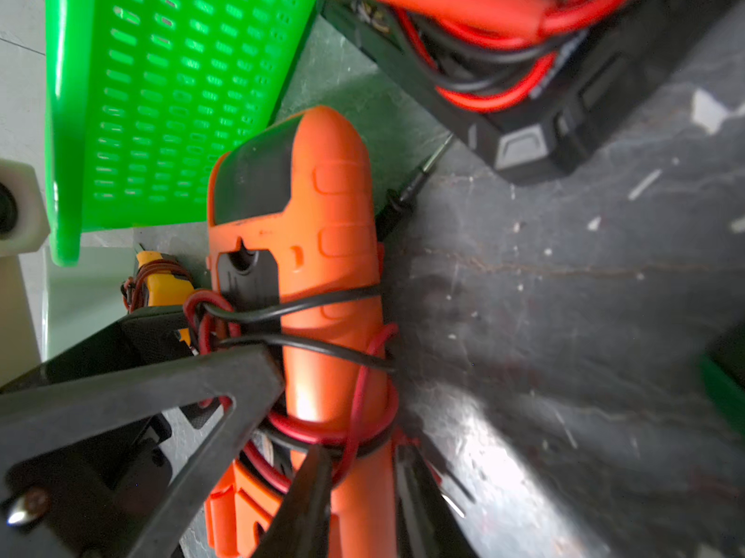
### Can you tell me the distance from the gripper's fingers to the orange multimeter @ [291, 211]?
[a] 5 centimetres [b] 16 centimetres [c] 11 centimetres [d] 7 centimetres
d

